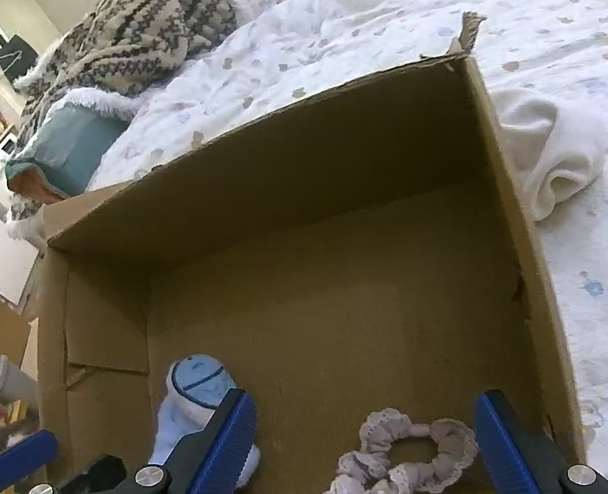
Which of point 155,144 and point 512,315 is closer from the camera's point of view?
point 512,315

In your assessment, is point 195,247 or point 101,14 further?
point 101,14

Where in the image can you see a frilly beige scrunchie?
[404,459]

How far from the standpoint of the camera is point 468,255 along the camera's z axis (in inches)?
8.22

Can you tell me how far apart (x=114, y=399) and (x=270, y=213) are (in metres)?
0.176

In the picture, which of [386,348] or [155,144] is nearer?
[386,348]

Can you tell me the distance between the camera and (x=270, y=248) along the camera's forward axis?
0.272 m

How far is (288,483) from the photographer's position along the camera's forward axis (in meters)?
0.206

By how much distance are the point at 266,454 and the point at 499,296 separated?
0.546 feet

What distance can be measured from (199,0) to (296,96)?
0.572 m

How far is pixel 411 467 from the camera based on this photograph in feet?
0.519

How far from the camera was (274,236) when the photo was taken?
273 mm

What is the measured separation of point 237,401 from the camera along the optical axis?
10.2 centimetres

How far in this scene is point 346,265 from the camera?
0.242m

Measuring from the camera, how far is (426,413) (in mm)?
190

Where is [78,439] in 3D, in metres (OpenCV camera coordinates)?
(-0.157, 0.119, 0.213)

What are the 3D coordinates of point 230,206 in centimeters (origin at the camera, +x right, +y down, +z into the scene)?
(-4.3, -2.4, 23.3)

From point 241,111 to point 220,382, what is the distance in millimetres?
475

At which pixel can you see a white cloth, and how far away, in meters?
(553, 157), 0.199 meters
